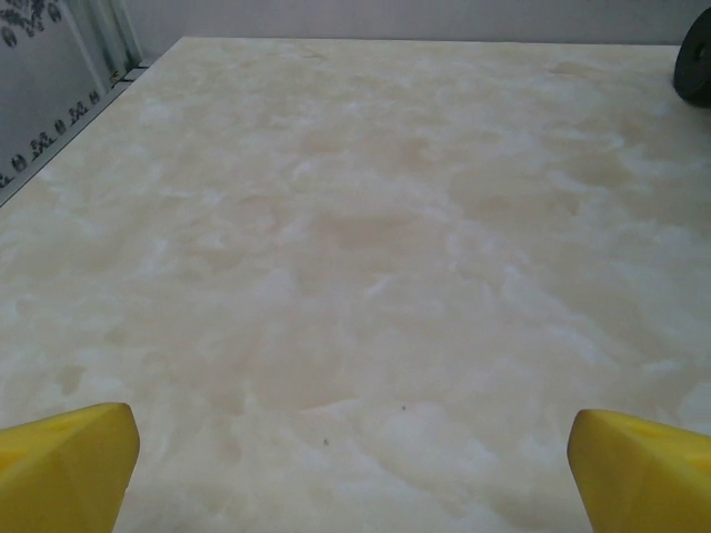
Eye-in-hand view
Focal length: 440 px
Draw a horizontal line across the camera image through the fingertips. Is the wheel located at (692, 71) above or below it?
above
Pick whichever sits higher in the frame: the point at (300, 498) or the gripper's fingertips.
the gripper's fingertips
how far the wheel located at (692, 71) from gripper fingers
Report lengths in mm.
367
